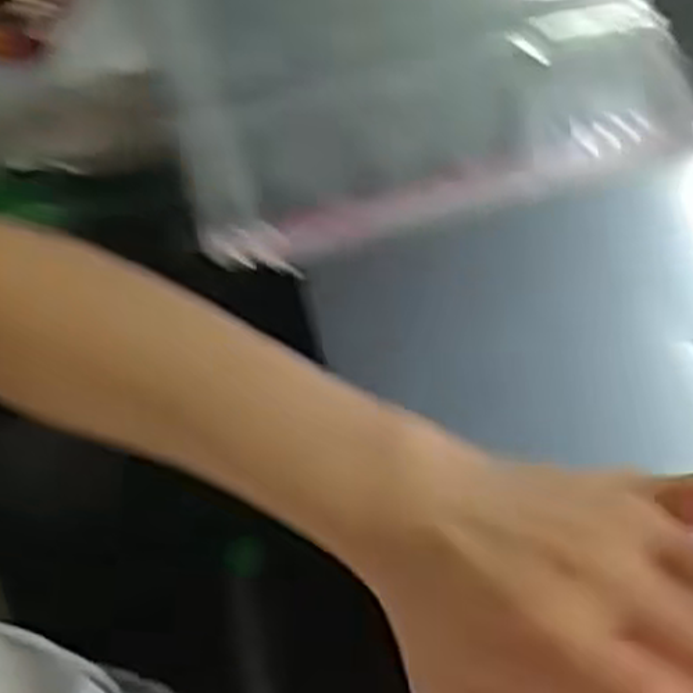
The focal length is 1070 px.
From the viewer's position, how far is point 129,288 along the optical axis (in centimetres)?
37.9

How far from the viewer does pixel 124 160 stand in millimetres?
678

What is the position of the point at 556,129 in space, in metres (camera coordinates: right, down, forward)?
(0.117, -0.120, 0.583)

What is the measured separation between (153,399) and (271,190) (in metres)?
0.252

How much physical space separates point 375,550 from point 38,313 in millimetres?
145

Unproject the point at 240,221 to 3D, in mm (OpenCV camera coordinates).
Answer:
(-54, -66, 568)

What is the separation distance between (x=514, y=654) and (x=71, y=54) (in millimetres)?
527

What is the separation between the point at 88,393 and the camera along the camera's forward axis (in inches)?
14.74

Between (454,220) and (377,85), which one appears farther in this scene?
(377,85)

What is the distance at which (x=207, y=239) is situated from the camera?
1.839ft

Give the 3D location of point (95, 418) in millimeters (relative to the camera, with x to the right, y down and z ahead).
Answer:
(-86, 25, 386)

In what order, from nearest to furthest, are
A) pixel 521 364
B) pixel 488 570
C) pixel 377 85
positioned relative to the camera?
pixel 488 570, pixel 521 364, pixel 377 85

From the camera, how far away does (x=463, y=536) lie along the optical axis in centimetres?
28.5

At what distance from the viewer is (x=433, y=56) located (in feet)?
2.095

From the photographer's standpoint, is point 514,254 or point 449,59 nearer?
point 514,254

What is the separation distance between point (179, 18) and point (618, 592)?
523 mm

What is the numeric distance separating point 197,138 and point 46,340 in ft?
0.879

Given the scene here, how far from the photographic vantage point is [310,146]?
0.598 m

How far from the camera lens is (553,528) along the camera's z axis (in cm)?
27.3

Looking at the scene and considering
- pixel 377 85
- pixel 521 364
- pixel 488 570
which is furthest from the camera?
pixel 377 85

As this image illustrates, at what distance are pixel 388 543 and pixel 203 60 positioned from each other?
425mm

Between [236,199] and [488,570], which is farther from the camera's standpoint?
[236,199]

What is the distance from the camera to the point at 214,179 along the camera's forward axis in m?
0.598
